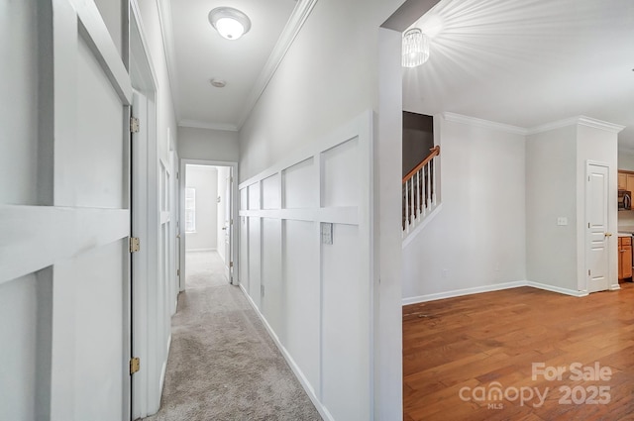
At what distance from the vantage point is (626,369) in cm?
232

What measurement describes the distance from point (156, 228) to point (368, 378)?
1.50 metres

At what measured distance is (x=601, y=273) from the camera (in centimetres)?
465

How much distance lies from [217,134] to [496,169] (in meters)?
4.81

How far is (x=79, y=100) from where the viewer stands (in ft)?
2.43

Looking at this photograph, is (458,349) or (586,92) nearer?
(458,349)

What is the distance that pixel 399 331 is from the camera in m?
1.32

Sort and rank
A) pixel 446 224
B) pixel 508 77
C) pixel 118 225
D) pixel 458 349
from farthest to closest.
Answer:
pixel 446 224
pixel 508 77
pixel 458 349
pixel 118 225

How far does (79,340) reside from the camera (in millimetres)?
782

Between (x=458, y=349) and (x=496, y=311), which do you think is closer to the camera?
(x=458, y=349)

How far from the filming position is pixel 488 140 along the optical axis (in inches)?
184

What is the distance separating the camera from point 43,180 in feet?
1.75

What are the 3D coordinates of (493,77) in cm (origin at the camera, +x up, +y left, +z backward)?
(151, -202, -323)

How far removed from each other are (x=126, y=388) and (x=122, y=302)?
403mm

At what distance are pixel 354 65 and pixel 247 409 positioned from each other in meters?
2.16

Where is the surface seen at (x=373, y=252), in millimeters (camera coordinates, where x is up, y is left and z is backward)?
(-191, -261, -1298)

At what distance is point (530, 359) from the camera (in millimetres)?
2482

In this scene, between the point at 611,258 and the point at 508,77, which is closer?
the point at 508,77

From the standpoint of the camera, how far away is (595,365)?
7.82 ft

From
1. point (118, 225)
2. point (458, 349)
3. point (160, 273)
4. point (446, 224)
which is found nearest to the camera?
point (118, 225)

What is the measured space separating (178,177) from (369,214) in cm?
423

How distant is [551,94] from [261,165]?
12.5 ft

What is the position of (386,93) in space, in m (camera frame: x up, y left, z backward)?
(0.53, -0.31, -1.27)
